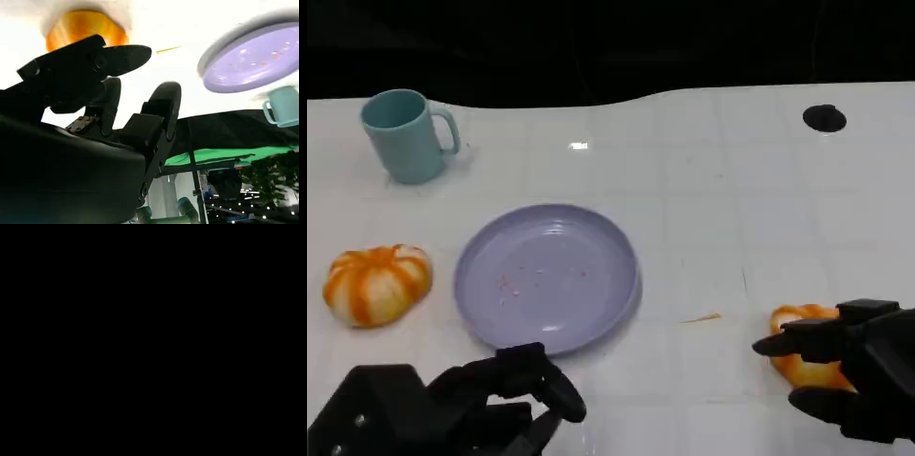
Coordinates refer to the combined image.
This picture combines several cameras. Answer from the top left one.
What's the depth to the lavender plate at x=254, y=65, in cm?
I'd estimate 36.1 centimetres.
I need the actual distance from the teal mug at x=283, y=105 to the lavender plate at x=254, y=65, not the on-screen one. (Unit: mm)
Straight line: 202 millimetres.
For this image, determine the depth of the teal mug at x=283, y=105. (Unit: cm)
Around 48.1 centimetres.
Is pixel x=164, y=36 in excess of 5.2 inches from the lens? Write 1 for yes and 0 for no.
1
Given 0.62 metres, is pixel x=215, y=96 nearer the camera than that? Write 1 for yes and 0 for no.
1
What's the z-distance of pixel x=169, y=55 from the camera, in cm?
Looks like 29.7 centimetres.
